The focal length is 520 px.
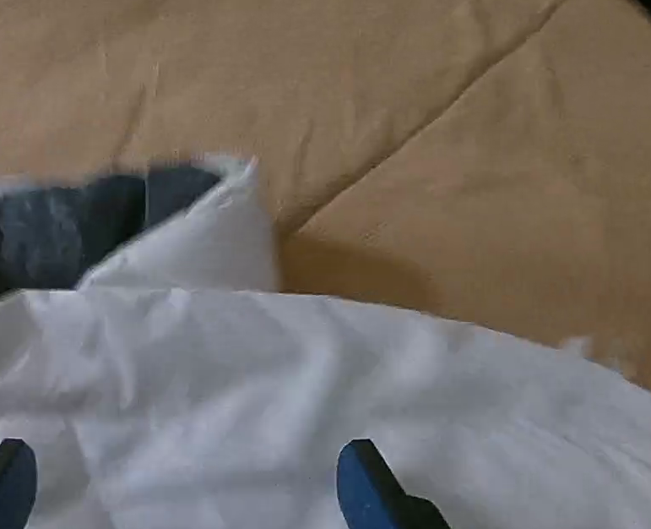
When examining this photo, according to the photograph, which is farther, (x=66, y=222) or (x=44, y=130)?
(x=44, y=130)

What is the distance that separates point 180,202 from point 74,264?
55mm

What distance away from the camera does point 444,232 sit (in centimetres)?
25.9

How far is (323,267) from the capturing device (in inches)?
9.23

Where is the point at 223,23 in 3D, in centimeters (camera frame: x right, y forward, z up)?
(-7.2, 38.2, 19.6)

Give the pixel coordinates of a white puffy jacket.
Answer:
(234, 363)

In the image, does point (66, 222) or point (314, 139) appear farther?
point (314, 139)

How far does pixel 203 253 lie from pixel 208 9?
0.990 feet

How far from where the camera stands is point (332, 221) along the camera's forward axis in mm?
252

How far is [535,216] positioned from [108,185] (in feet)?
0.749

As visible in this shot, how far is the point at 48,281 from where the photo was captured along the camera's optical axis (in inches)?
8.01

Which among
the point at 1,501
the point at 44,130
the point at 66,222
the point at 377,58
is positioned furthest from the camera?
the point at 377,58

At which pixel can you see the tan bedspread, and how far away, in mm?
[191, 7], 403 mm

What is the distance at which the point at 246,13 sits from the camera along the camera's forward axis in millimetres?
398

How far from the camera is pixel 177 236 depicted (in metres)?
0.191

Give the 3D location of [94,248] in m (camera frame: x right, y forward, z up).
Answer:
(-0.100, 0.211, 0.008)

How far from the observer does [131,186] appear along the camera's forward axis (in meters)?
0.225

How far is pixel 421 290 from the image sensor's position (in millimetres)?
235

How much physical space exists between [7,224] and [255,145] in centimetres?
13.9
